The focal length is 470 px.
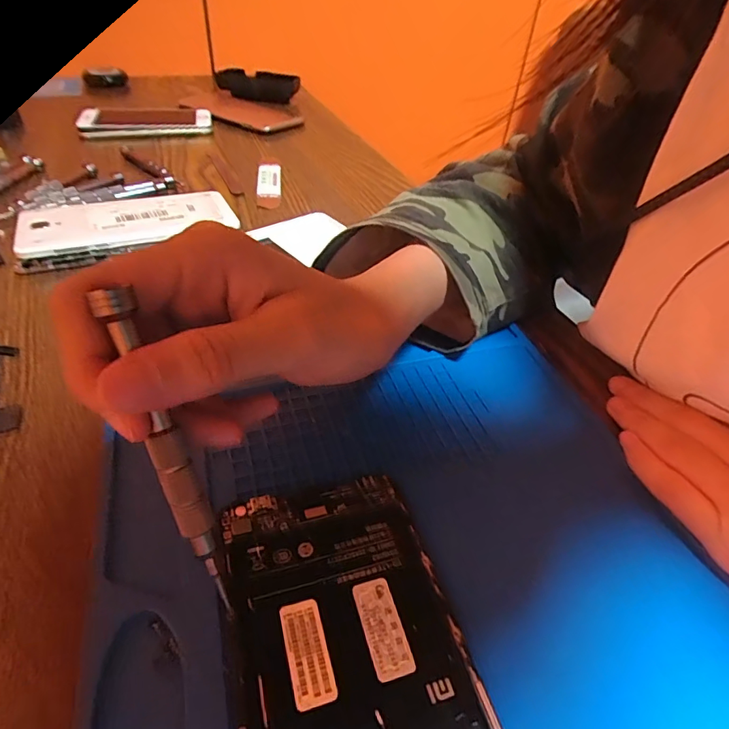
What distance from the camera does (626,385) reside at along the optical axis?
24.8 cm

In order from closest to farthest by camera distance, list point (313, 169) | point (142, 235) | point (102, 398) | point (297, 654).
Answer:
point (102, 398)
point (297, 654)
point (142, 235)
point (313, 169)

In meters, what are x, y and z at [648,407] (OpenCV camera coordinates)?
(0.137, 0.021, 0.229)

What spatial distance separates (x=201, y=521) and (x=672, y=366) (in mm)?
201

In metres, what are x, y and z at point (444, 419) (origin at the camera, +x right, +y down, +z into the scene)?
(0.040, 0.027, 0.235)

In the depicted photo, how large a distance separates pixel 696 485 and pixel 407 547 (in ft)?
0.390

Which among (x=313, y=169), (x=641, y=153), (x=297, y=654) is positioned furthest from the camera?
(x=313, y=169)

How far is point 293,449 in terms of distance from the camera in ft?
0.699

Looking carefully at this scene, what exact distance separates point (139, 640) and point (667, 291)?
243 millimetres

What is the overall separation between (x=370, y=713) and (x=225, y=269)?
0.138 metres

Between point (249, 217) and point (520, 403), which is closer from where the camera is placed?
point (520, 403)

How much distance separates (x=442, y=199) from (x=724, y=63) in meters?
0.137

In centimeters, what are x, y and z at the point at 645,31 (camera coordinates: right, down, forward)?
(11.7, -13.9, 19.8)

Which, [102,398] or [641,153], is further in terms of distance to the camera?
[641,153]

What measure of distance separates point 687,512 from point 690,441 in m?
0.030

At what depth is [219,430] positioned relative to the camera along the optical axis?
149mm

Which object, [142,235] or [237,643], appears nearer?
[237,643]

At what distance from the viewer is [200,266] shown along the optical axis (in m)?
0.140

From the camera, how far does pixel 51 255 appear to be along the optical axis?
1.009ft

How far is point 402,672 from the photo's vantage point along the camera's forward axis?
147mm

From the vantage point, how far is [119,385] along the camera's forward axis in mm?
117

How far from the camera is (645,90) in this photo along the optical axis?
210 millimetres

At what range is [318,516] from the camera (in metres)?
0.185
